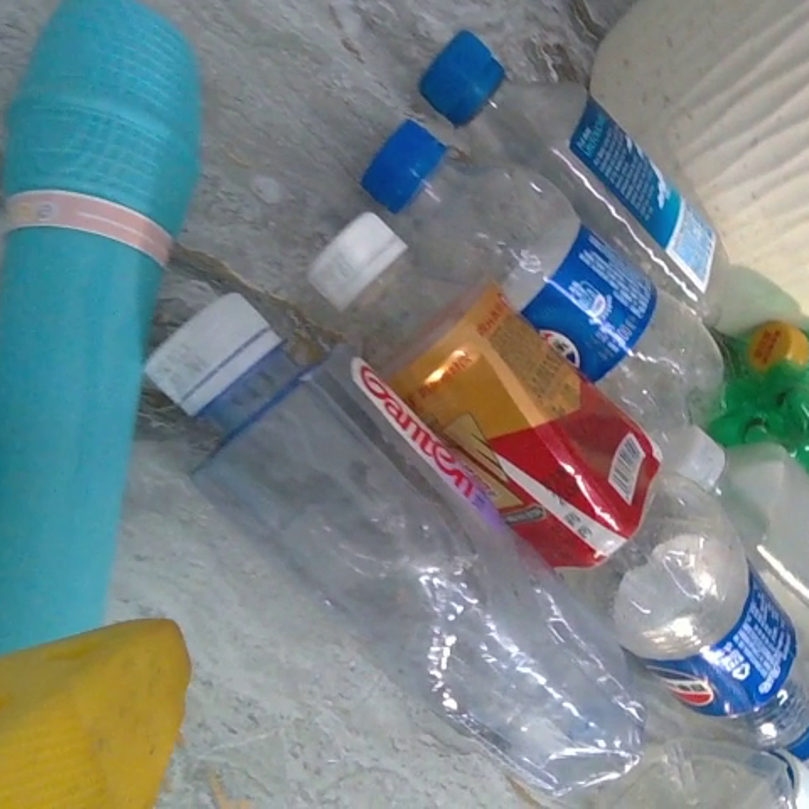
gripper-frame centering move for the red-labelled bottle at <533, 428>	Right 0.2 inches, then down 0.8 inches.
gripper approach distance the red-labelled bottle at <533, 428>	4.3 inches.
